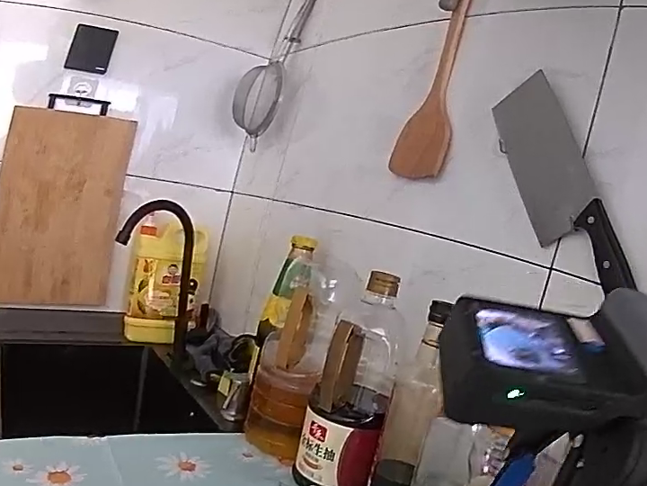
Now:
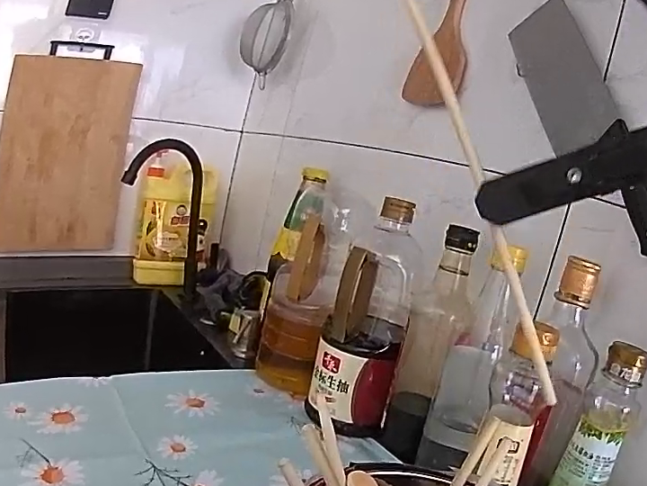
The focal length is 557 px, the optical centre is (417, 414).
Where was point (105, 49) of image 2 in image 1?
[101, 105]
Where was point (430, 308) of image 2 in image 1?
[414, 380]
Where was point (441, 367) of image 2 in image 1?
[423, 438]
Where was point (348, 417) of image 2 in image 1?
[334, 484]
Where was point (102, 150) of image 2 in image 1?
[96, 205]
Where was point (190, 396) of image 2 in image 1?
[182, 459]
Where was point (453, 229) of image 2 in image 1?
[435, 305]
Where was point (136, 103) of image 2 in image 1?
[130, 159]
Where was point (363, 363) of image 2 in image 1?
[349, 432]
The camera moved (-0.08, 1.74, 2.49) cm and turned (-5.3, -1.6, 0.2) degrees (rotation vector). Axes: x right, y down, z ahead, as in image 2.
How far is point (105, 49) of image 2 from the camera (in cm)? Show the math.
Same point in image 1: (101, 105)
Lens distortion: too large to triangulate
Estimated depth ≈ 71.9 cm
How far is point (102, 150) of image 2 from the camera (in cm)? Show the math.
Same point in image 1: (96, 205)
Lens distortion: too large to triangulate
Estimated depth ≈ 80.5 cm
